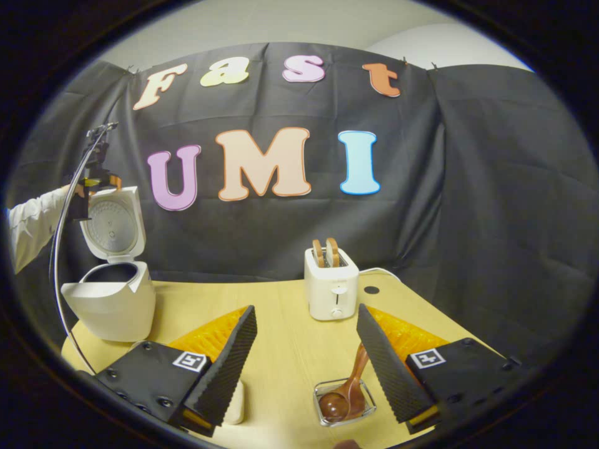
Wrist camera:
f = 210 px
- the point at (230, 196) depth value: 0.722 m
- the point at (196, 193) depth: 0.700 m
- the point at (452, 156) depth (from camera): 0.695 m
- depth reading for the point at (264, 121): 0.686 m
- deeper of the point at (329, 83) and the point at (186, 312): the point at (329, 83)
